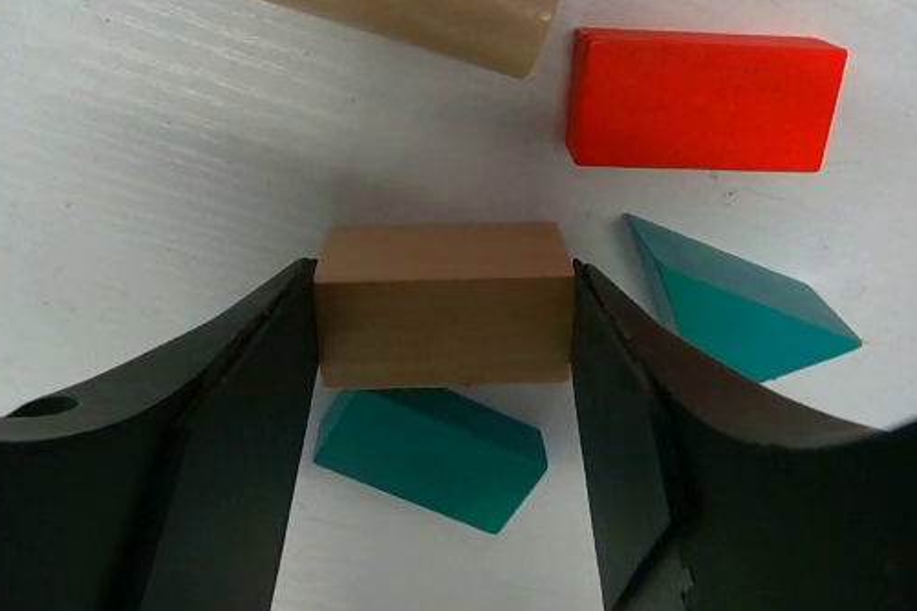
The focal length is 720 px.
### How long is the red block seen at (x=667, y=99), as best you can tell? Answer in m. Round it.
0.05 m

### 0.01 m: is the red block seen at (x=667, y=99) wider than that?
yes

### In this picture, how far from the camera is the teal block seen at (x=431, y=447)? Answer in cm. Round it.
16 cm

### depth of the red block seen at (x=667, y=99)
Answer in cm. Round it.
14 cm

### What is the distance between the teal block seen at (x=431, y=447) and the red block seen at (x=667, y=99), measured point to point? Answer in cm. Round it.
9 cm

